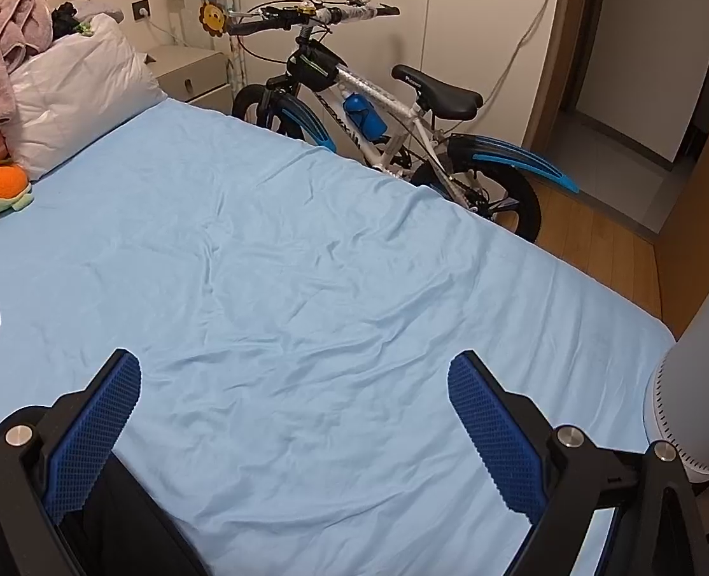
Depth comparison of the spot at column 556, row 370 and the spot at column 530, row 91: the farther is the spot at column 530, row 91.
Depth comparison of the spot at column 202, row 76 and the spot at column 358, row 251: the farther is the spot at column 202, row 76.
Depth comparison of the spot at column 307, row 217 and the spot at column 361, row 105: the farther is the spot at column 361, row 105.
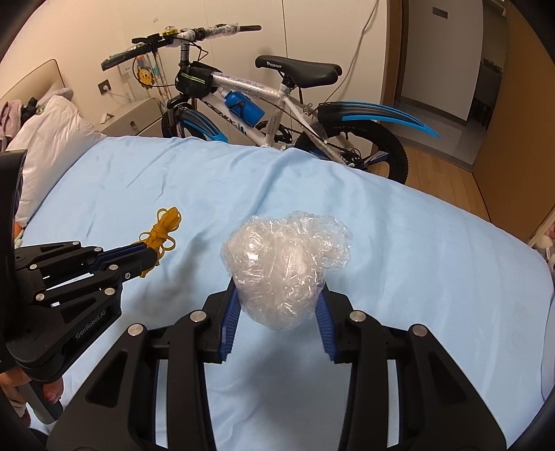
Depth comparison of the spot at column 202, row 274 and the spot at column 112, row 167: the farther is the spot at column 112, row 167.
Depth comparison of the spot at column 185, row 258 and the spot at column 249, row 276: the farther is the spot at column 185, row 258.
Depth comparison of the spot at column 354, row 133 and the spot at column 411, row 292: the farther is the spot at column 354, row 133.
